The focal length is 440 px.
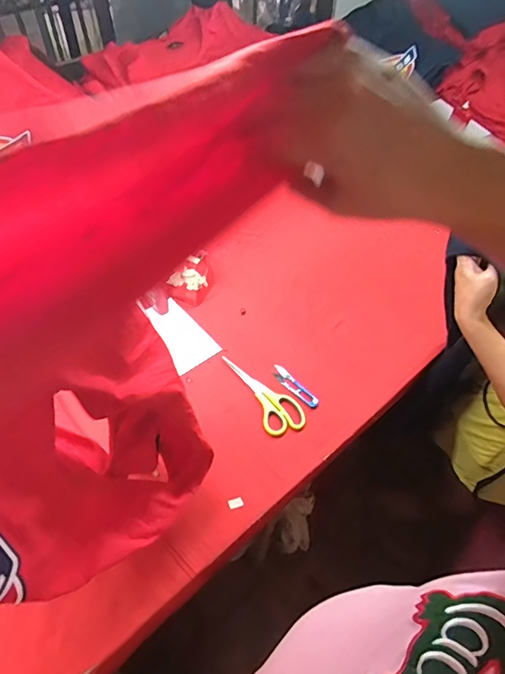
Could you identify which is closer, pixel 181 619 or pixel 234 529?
pixel 234 529

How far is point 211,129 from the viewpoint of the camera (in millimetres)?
314

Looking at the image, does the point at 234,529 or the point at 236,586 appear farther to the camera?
the point at 236,586

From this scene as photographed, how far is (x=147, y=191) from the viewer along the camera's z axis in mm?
365

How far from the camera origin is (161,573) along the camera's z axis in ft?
1.956

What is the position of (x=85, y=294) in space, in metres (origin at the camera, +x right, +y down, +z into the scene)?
(-0.158, -0.040, 0.418)

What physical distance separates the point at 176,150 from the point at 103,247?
0.114 meters

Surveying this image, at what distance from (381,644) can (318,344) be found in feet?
2.216

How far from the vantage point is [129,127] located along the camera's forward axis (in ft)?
1.103

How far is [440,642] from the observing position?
0.846 feet

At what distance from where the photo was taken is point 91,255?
1.308ft

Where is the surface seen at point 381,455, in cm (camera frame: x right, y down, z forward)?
(39.6, 36.5, 135.6)

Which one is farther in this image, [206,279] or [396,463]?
[396,463]

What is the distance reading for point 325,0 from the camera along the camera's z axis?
1.588m

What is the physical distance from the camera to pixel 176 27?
1.189m

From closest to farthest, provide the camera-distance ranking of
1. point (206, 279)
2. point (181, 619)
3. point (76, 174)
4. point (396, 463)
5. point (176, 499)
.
1. point (76, 174)
2. point (176, 499)
3. point (206, 279)
4. point (181, 619)
5. point (396, 463)

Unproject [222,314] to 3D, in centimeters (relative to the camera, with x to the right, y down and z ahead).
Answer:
(-6.4, -4.8, 95.2)

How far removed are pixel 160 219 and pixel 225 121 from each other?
0.355 ft

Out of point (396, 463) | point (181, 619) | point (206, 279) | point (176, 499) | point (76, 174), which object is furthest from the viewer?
point (396, 463)

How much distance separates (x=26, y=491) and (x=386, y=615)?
1.174 ft

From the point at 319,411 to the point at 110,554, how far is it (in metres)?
0.395

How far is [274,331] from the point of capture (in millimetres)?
943

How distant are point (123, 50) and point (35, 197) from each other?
947 mm
